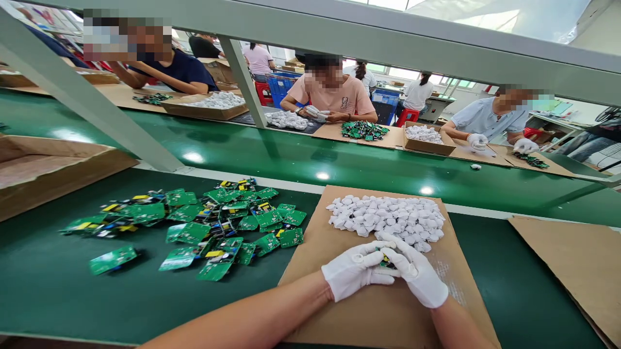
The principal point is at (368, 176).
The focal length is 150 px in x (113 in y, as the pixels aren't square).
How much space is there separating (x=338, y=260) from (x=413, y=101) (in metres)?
3.372

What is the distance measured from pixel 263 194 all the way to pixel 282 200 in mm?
52

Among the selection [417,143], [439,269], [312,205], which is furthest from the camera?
[417,143]

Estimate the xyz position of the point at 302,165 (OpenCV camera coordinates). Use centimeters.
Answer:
(-54.6, -12.1, 125.8)

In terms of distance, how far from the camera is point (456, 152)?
88.5cm

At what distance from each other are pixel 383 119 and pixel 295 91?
7.078 ft

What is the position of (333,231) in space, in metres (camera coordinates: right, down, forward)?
(-0.083, 0.173, 0.358)

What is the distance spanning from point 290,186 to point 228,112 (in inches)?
28.78

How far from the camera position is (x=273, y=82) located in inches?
99.21

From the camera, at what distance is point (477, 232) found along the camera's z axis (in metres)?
0.424

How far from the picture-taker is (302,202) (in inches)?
16.40

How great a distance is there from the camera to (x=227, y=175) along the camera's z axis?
1.486 feet

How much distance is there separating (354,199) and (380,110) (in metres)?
2.917

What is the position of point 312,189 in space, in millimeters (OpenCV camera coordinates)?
(-169, 53, 457)

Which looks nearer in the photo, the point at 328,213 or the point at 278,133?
the point at 328,213

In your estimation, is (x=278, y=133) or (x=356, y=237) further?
(x=278, y=133)

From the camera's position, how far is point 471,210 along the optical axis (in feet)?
1.592

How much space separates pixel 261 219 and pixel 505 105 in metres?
1.626

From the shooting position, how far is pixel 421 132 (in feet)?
2.994

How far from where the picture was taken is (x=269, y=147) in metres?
0.881

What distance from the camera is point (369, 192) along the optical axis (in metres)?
0.444

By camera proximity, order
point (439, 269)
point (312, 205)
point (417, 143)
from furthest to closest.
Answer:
point (417, 143) > point (312, 205) > point (439, 269)

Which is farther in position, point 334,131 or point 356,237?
point 334,131
